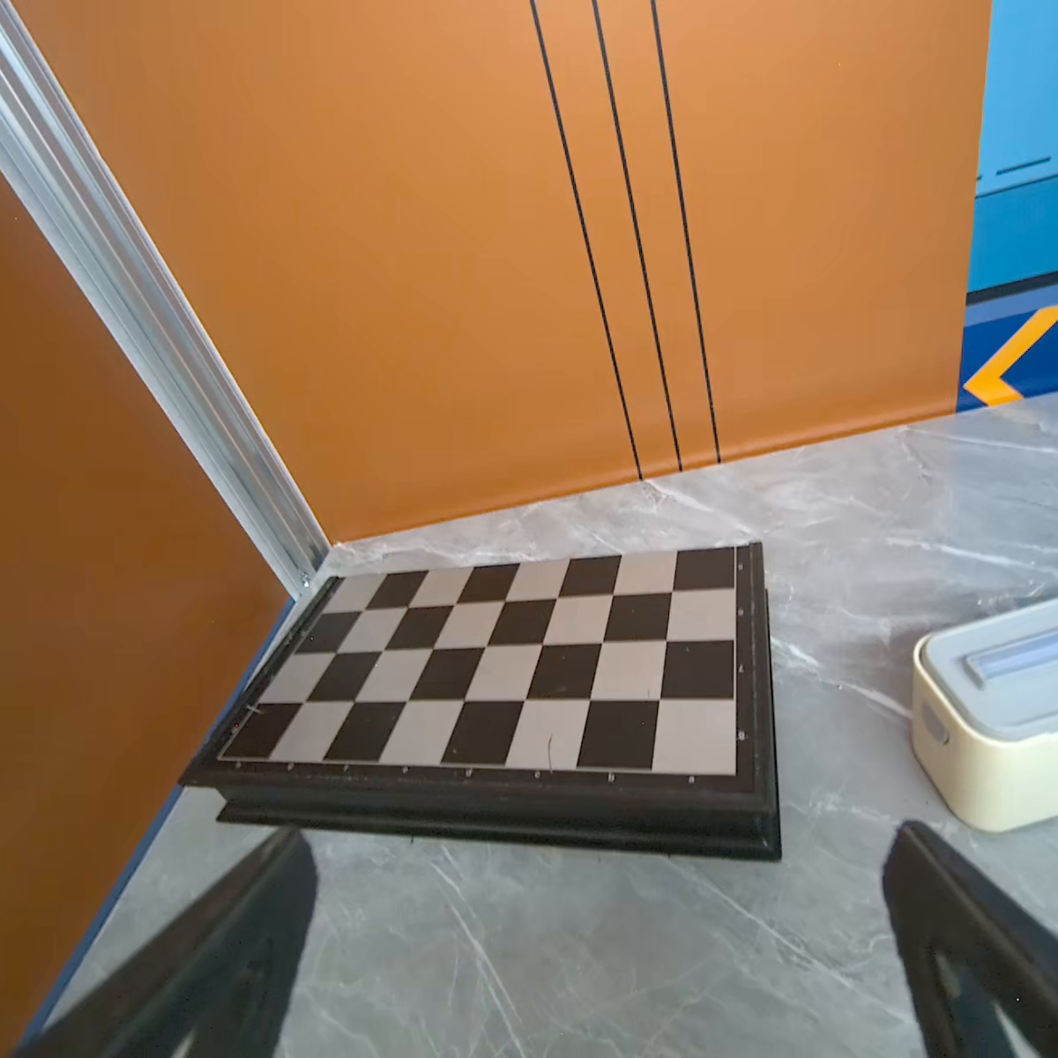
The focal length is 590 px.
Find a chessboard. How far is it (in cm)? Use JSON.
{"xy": [518, 699], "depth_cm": 30.5}
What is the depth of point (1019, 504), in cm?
38.1
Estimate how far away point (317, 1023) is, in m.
0.248
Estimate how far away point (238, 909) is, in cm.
7.5
